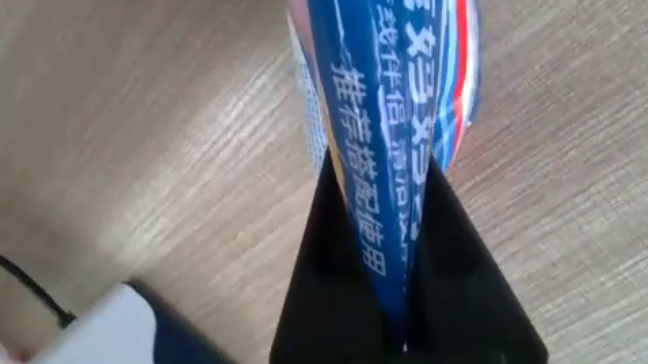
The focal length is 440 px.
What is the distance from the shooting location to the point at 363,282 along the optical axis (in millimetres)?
84

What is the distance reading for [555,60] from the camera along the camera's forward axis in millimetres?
150

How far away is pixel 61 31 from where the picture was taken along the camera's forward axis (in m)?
0.200

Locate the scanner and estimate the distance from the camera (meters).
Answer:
(125, 337), 0.219 meters

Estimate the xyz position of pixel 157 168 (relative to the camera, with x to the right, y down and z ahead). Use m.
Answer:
(-0.077, -0.006, 0.208)

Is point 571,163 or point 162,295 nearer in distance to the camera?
point 571,163

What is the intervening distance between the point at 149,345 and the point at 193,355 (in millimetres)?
22

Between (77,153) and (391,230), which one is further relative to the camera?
(77,153)

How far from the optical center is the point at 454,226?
8.8 centimetres

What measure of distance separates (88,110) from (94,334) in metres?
0.106

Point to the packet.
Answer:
(369, 72)

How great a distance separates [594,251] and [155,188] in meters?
0.190

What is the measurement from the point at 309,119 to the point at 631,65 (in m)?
0.115

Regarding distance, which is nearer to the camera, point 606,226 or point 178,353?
point 606,226

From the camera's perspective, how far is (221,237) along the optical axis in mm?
209

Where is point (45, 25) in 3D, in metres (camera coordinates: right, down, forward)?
(-0.127, -0.072, 0.202)

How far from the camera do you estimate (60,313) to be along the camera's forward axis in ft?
0.846

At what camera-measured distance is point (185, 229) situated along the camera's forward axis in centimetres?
21.4

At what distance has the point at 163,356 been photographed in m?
0.227
